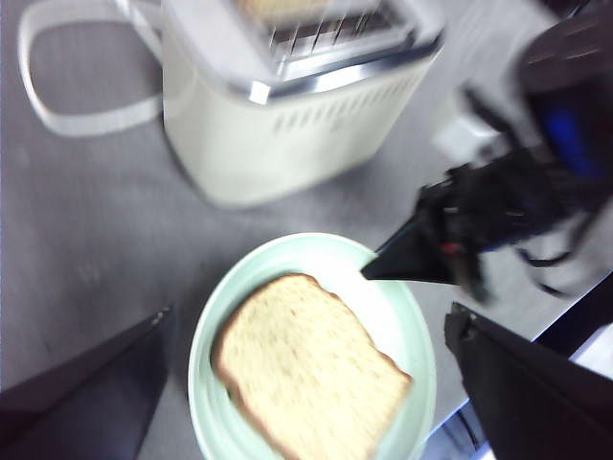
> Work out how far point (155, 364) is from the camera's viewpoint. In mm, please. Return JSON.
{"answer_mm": 113}
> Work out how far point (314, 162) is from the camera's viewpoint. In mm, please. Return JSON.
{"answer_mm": 453}
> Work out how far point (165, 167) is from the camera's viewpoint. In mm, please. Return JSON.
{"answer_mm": 487}
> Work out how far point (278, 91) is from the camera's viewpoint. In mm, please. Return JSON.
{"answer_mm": 336}
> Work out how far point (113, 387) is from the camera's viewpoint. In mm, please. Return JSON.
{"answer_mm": 95}
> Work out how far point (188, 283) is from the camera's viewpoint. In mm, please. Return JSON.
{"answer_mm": 432}
